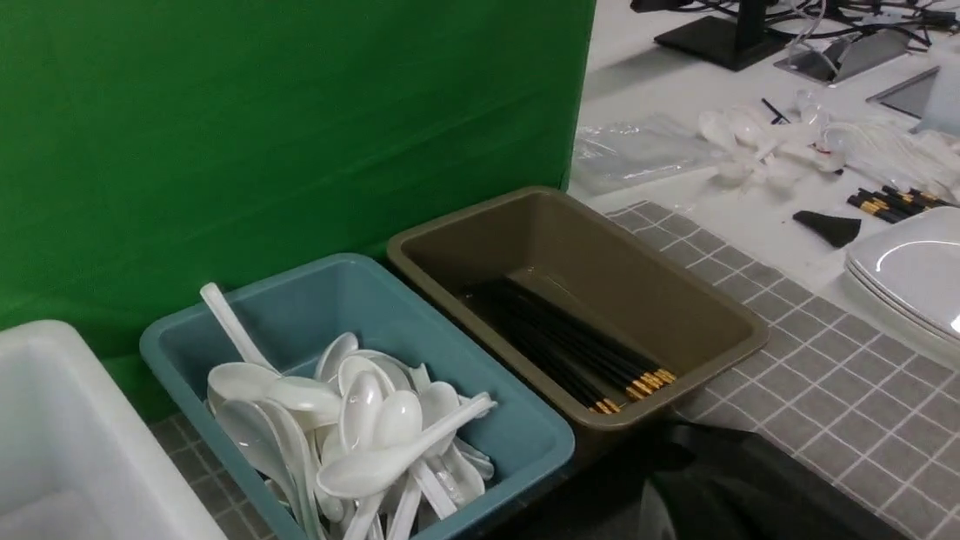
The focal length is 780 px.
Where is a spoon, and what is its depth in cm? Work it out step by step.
Location: (212, 294)
Endpoints: (203, 286), (259, 364)
Apparent span = √((259 − 203)² + (364 − 286)²) = 96 px
True span ≈ 8.1 cm
Distance = focal length × true span / apparent span = 780 × 8.1 / 96 = 65.8 cm
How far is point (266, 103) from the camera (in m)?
0.594
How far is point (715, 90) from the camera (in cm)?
128.9
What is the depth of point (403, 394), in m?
0.608
